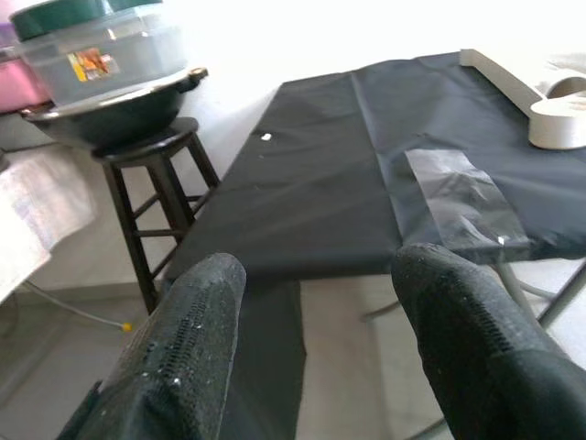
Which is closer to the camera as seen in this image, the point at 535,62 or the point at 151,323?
the point at 151,323

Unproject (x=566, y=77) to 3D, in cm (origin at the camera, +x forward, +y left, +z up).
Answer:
(44.2, -31.8, 17.2)

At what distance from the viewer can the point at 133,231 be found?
3.149 ft

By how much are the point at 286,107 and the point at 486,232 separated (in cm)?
56.1

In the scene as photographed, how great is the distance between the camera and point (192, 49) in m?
0.960

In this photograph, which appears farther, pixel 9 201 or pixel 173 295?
pixel 9 201

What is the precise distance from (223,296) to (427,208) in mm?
284

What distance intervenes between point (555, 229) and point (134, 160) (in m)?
0.818

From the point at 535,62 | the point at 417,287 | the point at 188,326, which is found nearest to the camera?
the point at 188,326

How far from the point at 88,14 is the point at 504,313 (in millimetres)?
889

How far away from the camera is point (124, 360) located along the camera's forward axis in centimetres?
6.2

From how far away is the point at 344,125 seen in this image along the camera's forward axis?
1.929 feet

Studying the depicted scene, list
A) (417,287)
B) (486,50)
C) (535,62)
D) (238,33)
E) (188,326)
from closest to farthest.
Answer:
1. (188,326)
2. (417,287)
3. (535,62)
4. (486,50)
5. (238,33)

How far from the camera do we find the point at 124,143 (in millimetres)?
835

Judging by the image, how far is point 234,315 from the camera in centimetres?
8.9

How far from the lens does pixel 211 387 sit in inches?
2.72

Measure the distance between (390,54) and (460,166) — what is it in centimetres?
66.5

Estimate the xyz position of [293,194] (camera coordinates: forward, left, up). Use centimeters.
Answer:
(41.3, 0.6, 2.9)

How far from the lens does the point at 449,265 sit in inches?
3.12

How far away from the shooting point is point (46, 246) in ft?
2.863

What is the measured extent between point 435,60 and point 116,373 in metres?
1.006

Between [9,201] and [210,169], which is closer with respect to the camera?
[9,201]

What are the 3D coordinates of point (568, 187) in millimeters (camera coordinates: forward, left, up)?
(319, -231, 29)
